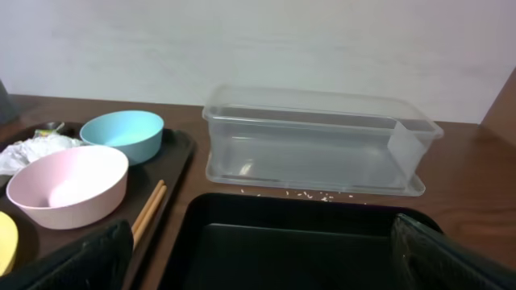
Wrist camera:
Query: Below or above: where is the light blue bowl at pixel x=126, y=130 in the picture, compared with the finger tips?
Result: above
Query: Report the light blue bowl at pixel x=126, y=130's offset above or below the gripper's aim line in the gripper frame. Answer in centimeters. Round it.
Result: down by 9
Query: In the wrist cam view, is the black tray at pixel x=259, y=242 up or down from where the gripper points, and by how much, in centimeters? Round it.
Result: down by 15
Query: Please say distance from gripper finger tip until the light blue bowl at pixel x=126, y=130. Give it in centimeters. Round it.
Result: 42
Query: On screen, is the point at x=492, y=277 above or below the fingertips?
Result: below
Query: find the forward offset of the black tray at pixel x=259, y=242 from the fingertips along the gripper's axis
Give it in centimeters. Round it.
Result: 15
